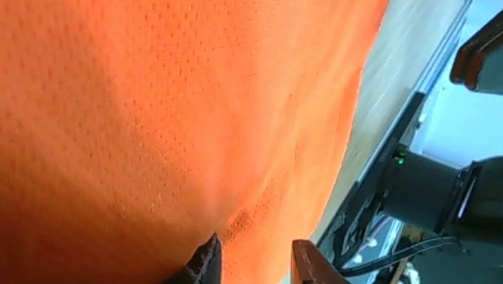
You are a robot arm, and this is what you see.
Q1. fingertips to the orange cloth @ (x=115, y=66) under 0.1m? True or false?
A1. True

